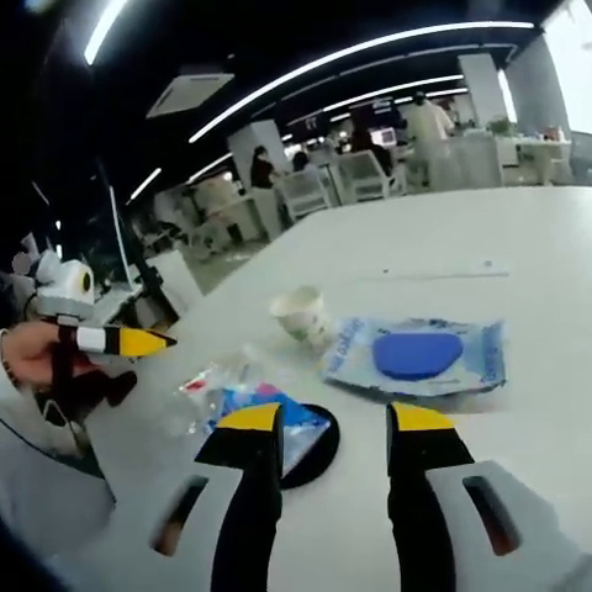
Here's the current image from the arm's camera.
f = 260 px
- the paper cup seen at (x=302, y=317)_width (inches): 2
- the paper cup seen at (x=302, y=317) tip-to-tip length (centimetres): 8
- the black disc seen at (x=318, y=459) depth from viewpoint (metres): 0.21
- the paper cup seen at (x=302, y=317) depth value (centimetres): 32
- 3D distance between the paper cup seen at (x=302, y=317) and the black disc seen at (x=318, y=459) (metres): 0.17
